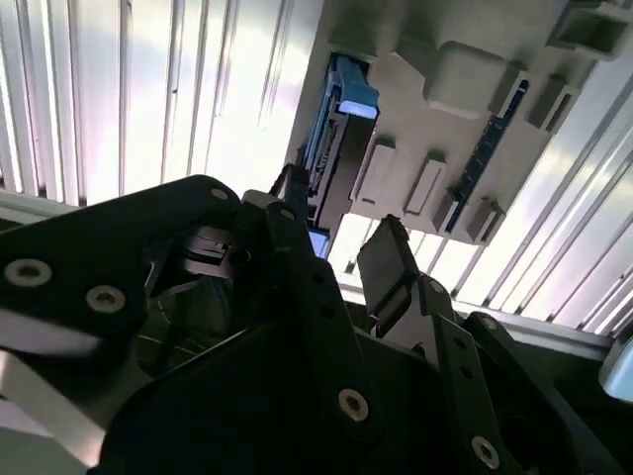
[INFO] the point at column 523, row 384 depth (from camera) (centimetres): 10
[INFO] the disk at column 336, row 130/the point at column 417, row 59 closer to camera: disk at column 336, row 130
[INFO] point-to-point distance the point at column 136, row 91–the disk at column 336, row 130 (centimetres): 23
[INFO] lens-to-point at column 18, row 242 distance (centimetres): 7
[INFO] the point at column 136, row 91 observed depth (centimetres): 33
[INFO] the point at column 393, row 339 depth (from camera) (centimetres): 11
